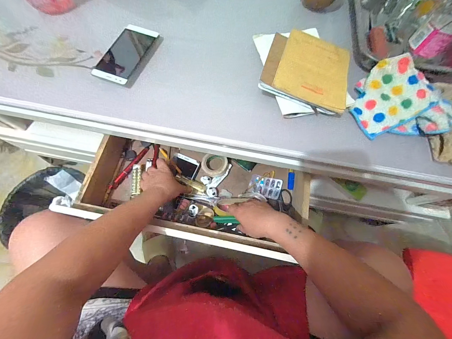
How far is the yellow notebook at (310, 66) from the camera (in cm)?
35.3
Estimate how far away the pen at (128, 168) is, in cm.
50.5
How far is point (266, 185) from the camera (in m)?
0.494
